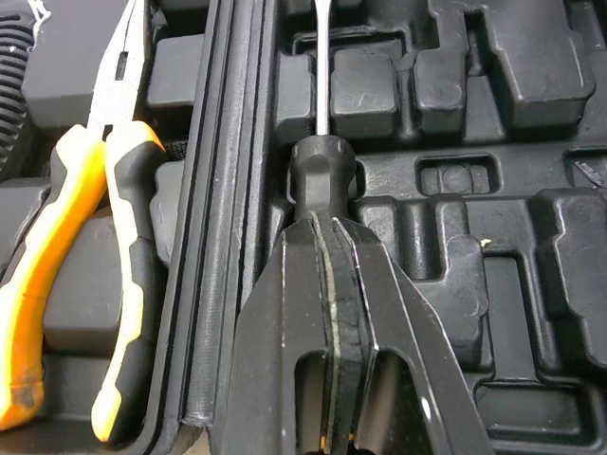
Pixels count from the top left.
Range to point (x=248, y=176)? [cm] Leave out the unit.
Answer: 11.2
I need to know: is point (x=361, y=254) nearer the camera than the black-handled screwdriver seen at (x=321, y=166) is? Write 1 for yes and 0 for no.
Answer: 1
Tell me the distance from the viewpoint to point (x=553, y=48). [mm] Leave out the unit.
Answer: 118
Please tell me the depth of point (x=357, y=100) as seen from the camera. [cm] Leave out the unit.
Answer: 12.1
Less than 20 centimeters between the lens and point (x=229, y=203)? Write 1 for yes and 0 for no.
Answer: 1
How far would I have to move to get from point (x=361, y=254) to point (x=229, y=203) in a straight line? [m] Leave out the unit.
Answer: 0.051
